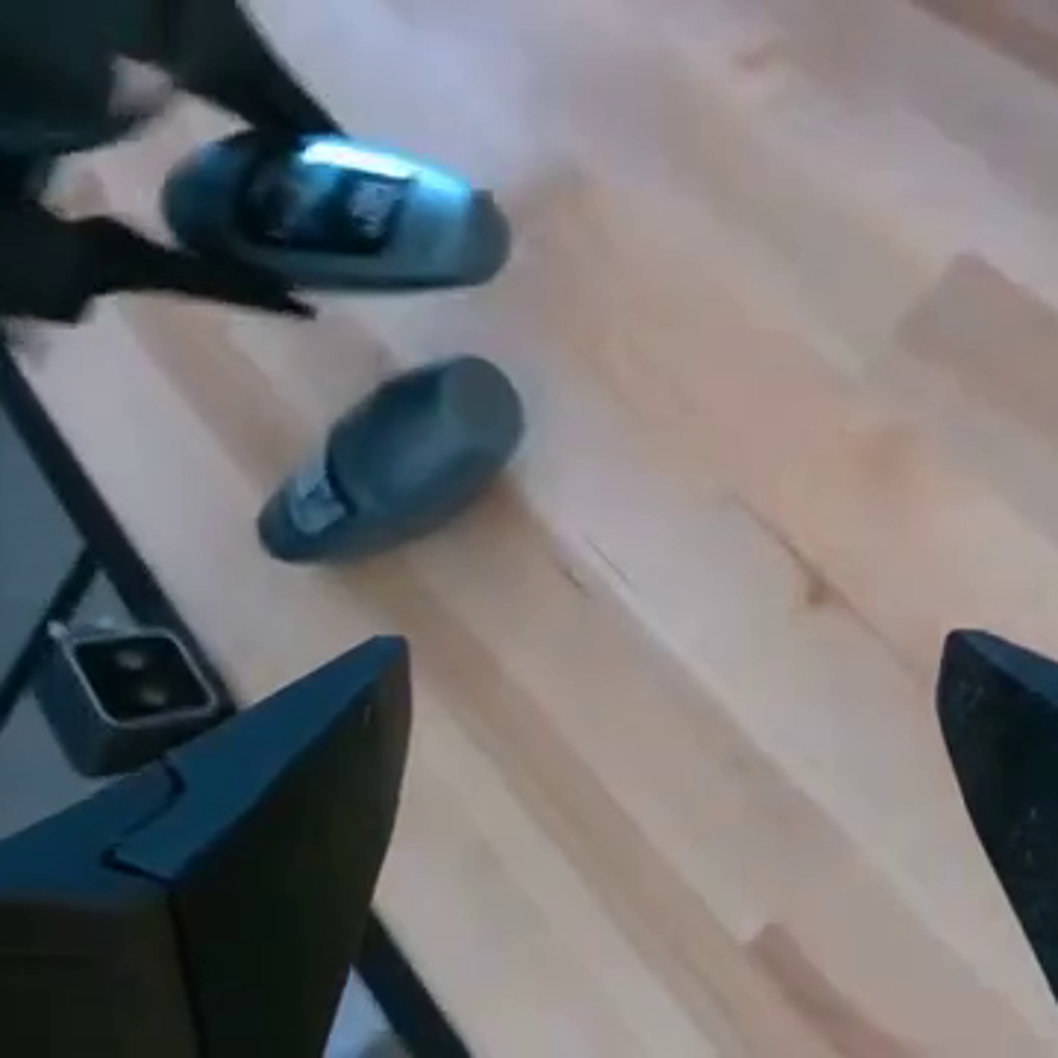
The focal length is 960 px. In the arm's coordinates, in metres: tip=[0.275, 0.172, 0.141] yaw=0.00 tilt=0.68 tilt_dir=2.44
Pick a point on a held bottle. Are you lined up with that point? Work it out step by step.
Held bottle: at (333, 213)
Going straight down, the gripper lands at: (973, 632)
Offset right in the image ≈ -0.142 m
Offset up in the image ≈ 0.109 m
Image right, in the arm's axes = (cos(yaw), sin(yaw)) = (cos(0.00), sin(0.00)) = (1.000, 0.000)
Image up, in the arm's axes = (-sin(yaw), cos(yaw)) = (0.000, 1.000)
Move = offset right * image right + offset up * image up = -0.142 * (1.000, 0.000) + 0.109 * (0.000, 1.000) = (-0.142, 0.109) m
Goal = tip + move = (0.275, 0.172) + (-0.142, 0.109) = (0.133, 0.281) m
Distance to move = sqrt((-0.142)^2 + 0.109^2) = 0.179 m
Lined up (within 0.02 m)? 0.179 >= 0.02, so no
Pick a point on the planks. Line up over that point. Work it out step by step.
Planks: at (656, 486)
Going straight down, the gripper lands at: (973, 632)
Offset right in the image ≈ -0.087 m
Offset up in the image ≈ 0.041 m
Image right, in the arm's axes = (cos(yaw), sin(yaw)) = (cos(0.00), sin(0.00)) = (1.000, 0.000)
Image up, in the arm's axes = (-sin(yaw), cos(yaw)) = (0.000, 1.000)
Move = offset right * image right + offset up * image up = -0.087 * (1.000, 0.000) + 0.041 * (0.000, 1.000) = (-0.087, 0.041) m
Goal = tip + move = (0.275, 0.172) + (-0.087, 0.041) = (0.188, 0.213) m
Distance to move = sqrt((-0.087)^2 + 0.041^2) = 0.096 m
Lined up to begin with (within 0.02 m)? 0.096 >= 0.02, so no
